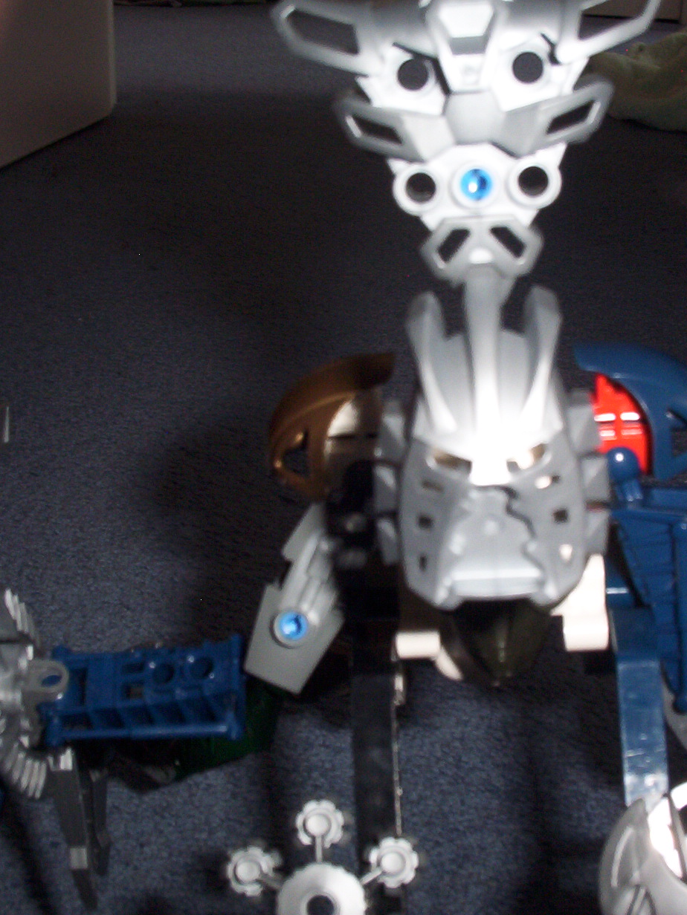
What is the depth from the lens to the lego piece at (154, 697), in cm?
28.1
